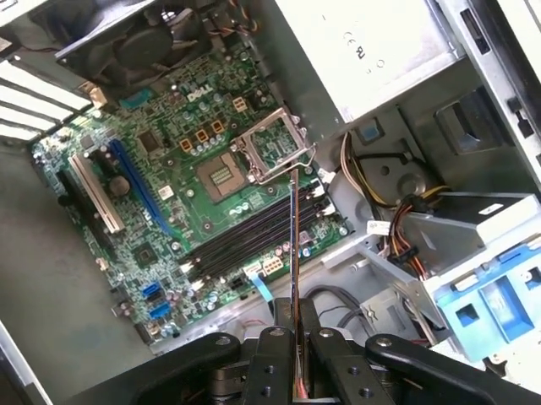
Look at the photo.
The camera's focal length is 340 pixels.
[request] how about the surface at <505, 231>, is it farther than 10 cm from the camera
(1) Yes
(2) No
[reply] (1)
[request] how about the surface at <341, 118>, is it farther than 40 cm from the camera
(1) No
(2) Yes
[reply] (1)
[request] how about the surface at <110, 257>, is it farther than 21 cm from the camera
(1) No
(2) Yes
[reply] (2)
